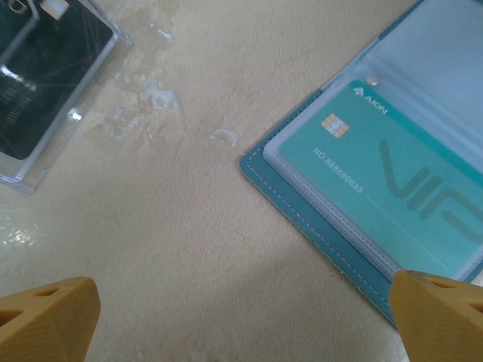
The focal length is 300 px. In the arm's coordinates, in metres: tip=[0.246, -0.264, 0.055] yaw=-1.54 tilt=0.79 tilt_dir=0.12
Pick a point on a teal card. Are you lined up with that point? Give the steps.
Teal card: pixel (406, 190)
Spot straight below the gripper: (248, 284)
Gap right in the picture ≈ 0.068 m
Gap up in the picture ≈ 0.038 m
Picture right, in the arm's axes = (cos(yaw), sin(yaw)) = (cos(-1.54), sin(-1.54)) = (0.031, -1.000)
Picture up, in the arm's axes = (-sin(yaw), cos(yaw)) = (1.000, 0.031)
Move = gap right * picture right + gap up * picture up = 0.068 * (0.031, -1.000) + 0.038 * (1.000, 0.031) = (0.040, -0.067) m
Goal = tip + move = (0.246, -0.264) + (0.040, -0.067) = (0.286, -0.331) m
Distance to move = sqrt(0.040^2 + (-0.067)^2) = 0.078 m
Lined up (within 0.02 m)? 0.078 >= 0.02, so no
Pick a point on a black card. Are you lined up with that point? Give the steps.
Black card: pixel (41, 75)
Spot straight below the gripper: (248, 284)
Gap right in the picture ≈ -0.102 m
Gap up in the picture ≈ 0.098 m
Picture right, in the arm's axes = (cos(yaw), sin(yaw)) = (cos(-1.54), sin(-1.54)) = (0.031, -1.000)
Picture up, in the arm's axes = (-sin(yaw), cos(yaw)) = (1.000, 0.031)
Move = gap right * picture right + gap up * picture up = -0.102 * (0.031, -1.000) + 0.098 * (1.000, 0.031) = (0.095, 0.105) m
Goal = tip + move = (0.246, -0.264) + (0.095, 0.105) = (0.341, -0.159) m
Distance to move = sqrt(0.095^2 + 0.105^2) = 0.142 m
Lined up (within 0.02 m)? 0.142 >= 0.02, so no
